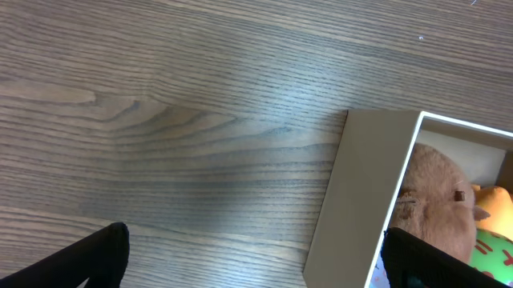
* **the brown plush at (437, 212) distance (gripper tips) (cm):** 14.0
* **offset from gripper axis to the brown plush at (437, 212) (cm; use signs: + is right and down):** (11.8, 4.2)
